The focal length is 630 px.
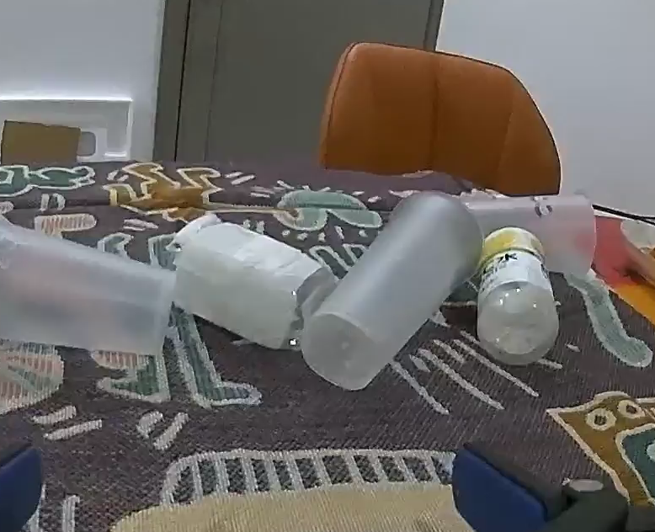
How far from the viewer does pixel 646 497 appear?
13.40 inches

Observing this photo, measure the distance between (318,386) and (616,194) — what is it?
111.5 centimetres

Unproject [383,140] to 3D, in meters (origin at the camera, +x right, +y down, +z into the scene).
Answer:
(0.095, -0.207, 1.027)

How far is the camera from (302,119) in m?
2.00

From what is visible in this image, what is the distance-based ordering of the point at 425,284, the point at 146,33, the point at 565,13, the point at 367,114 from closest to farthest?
the point at 425,284
the point at 367,114
the point at 565,13
the point at 146,33

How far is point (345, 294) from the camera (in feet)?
1.30

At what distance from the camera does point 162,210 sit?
59.3 centimetres

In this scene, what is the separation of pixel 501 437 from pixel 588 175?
1.14m

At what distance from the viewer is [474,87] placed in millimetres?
1105

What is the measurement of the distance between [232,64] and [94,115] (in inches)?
17.74

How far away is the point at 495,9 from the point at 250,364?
161.2 cm

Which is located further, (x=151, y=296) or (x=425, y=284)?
(x=425, y=284)

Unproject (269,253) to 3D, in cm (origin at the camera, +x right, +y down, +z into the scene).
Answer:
(-3.8, -0.8, 41.3)

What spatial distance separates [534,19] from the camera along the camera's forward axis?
59.72 inches

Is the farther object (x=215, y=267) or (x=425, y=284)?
(x=425, y=284)

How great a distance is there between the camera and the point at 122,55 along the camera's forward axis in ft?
5.69

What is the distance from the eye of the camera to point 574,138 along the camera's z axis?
4.594ft

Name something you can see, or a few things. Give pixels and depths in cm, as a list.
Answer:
- orange padded chair (439,115): 109.9 cm
- purple cartoon-patterned cloth (283,418): 36.2 cm
